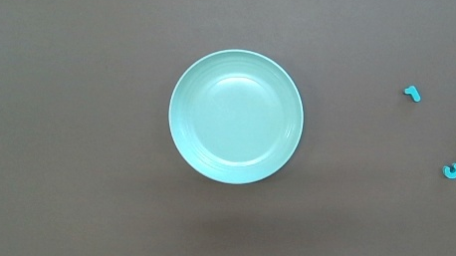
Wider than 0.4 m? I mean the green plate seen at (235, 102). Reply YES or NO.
NO
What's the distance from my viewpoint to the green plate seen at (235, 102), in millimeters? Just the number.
583
